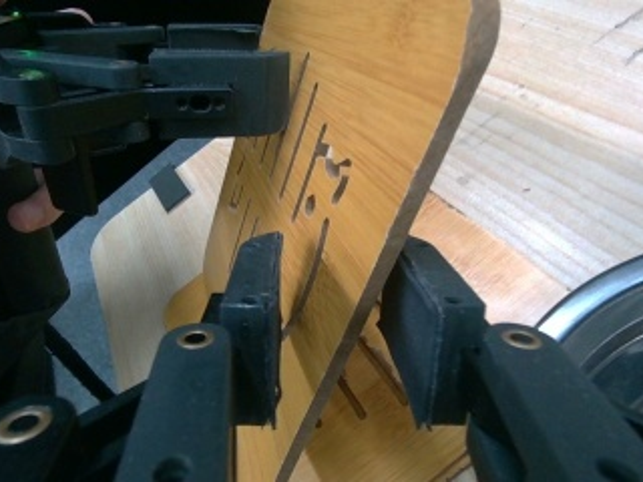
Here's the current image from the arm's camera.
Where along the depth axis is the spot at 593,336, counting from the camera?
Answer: Approx. 11.4 centimetres.
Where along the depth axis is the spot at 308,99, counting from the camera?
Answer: Approx. 12.7 centimetres.
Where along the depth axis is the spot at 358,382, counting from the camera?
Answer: Approx. 16.3 centimetres.
